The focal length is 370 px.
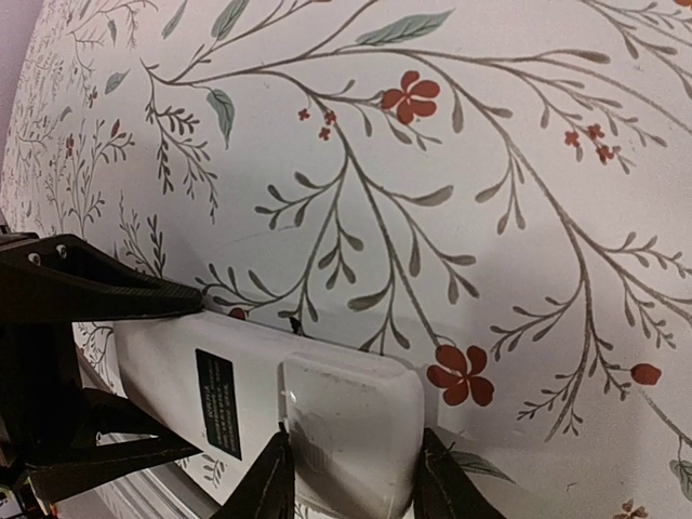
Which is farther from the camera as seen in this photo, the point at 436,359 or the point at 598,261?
the point at 436,359

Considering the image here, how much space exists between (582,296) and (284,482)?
85 millimetres

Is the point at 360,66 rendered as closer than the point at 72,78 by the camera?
Yes

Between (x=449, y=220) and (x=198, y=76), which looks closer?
(x=449, y=220)

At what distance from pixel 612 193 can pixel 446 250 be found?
44 millimetres

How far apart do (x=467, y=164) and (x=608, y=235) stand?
38mm

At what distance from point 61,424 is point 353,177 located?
15.0cm

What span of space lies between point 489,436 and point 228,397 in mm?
76

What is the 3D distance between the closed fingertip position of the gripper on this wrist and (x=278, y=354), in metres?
0.033

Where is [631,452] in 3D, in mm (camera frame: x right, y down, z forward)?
(73, 50, 66)

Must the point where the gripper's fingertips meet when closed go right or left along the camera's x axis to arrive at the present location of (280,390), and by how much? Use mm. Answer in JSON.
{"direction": "left", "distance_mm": 19}

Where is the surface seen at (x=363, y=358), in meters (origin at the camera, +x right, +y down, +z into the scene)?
(0.004, 0.026, 0.093)

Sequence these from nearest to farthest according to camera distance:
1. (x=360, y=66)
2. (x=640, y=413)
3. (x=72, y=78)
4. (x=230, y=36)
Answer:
1. (x=640, y=413)
2. (x=360, y=66)
3. (x=230, y=36)
4. (x=72, y=78)

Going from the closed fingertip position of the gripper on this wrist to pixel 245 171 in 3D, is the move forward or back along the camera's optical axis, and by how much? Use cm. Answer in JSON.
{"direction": "forward", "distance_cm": 2.5}

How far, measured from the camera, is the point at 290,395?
9.1 cm

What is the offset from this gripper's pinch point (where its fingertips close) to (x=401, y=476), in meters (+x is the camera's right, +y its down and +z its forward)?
(0.012, 0.002, -0.013)

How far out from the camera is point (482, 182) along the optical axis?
83mm

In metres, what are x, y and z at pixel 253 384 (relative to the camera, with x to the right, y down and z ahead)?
(-0.026, 0.036, 0.097)

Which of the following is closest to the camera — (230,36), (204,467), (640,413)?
(640,413)

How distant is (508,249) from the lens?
8.2 centimetres

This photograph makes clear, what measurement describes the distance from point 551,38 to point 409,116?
4.4cm

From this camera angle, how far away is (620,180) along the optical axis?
0.067m

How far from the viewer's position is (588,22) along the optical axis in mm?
66

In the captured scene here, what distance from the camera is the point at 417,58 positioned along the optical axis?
0.088 metres

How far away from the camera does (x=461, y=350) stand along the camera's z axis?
0.290 ft

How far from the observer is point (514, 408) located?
0.082 meters

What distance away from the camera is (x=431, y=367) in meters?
0.092
